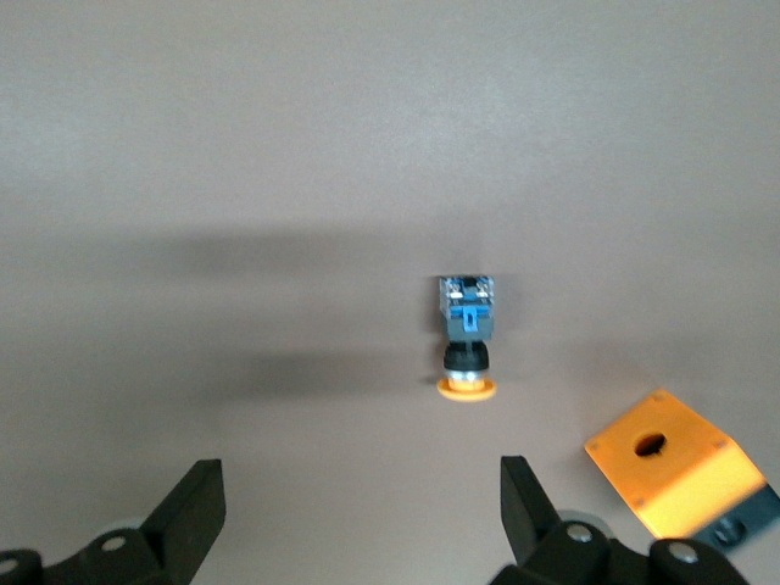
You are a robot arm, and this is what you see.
- Distance of the orange block near (x=677, y=463) from the lens, in meters? Answer in a sentence.
- The depth of the orange block near (x=677, y=463) is 0.28 meters.
- 0.12 meters wide hole, the orange block near (x=677, y=463) pass or not
True or false?
- true
